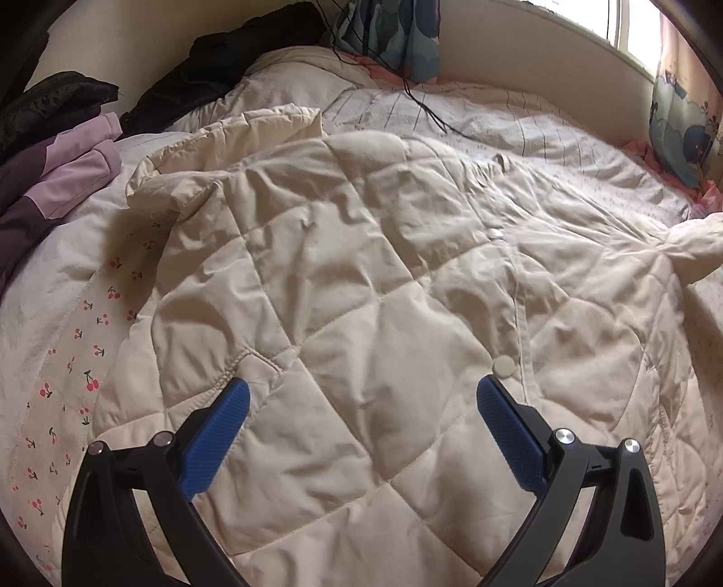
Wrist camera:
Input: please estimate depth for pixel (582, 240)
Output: Its depth is about 9.1 in.
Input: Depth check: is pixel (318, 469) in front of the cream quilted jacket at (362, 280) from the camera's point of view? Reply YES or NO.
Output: YES
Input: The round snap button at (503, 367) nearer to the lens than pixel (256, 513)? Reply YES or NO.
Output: NO
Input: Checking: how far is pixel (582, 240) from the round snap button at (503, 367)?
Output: Around 7.9 in, point to point.
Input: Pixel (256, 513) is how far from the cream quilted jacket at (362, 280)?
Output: About 6.3 in.
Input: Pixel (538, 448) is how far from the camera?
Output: 2.4 in, roughly.
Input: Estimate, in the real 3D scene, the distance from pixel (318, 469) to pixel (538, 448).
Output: They're about 4.1 in apart.
